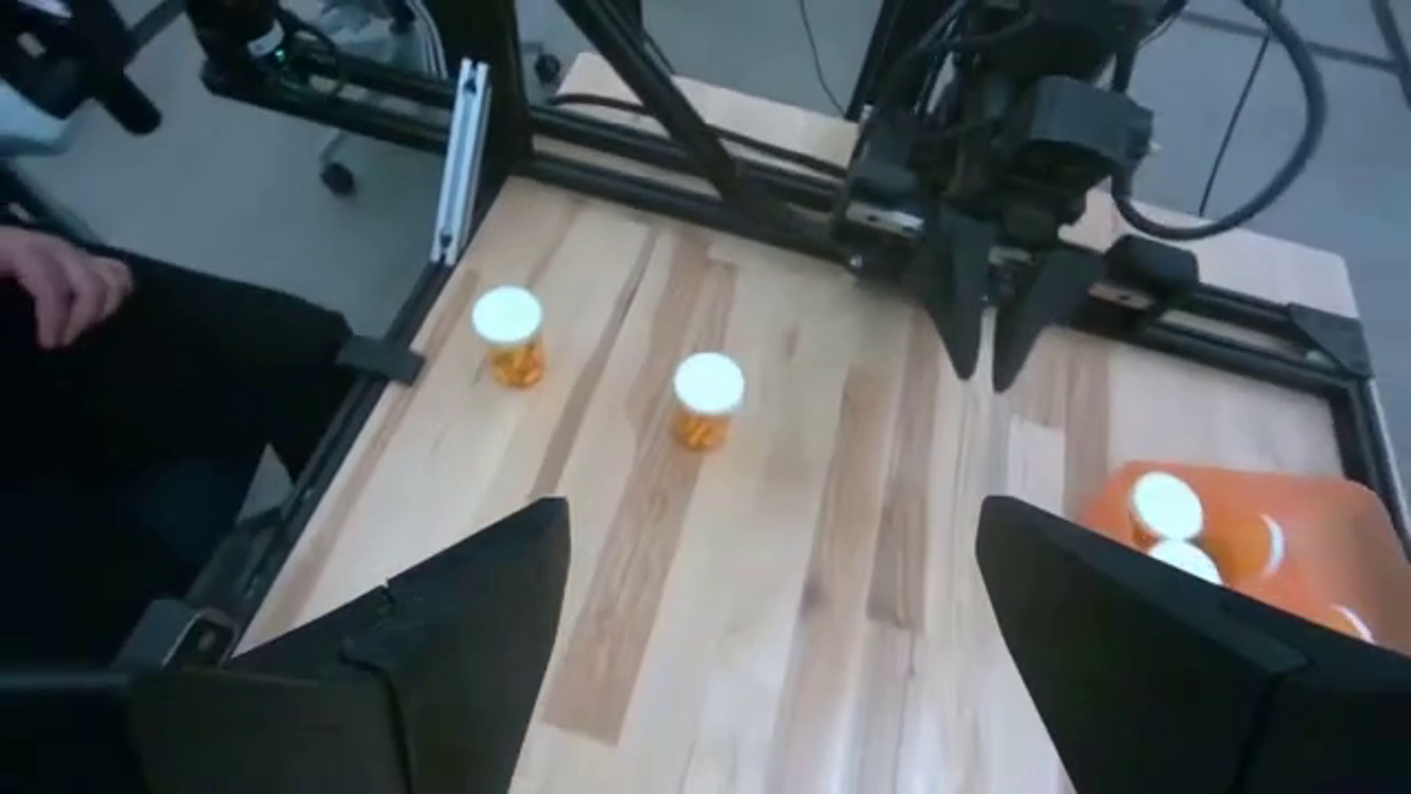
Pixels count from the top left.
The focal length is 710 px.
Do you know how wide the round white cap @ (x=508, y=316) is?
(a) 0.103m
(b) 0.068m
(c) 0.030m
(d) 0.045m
(d) 0.045m
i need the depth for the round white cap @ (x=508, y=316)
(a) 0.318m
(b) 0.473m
(b) 0.473m
